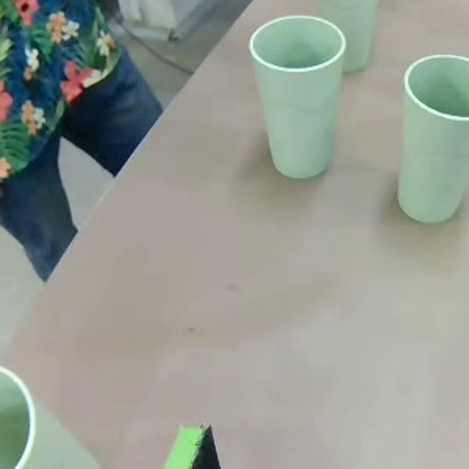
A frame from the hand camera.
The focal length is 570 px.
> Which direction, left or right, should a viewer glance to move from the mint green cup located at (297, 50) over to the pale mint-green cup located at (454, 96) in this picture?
Right
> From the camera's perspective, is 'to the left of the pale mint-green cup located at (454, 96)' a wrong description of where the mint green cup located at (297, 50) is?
No
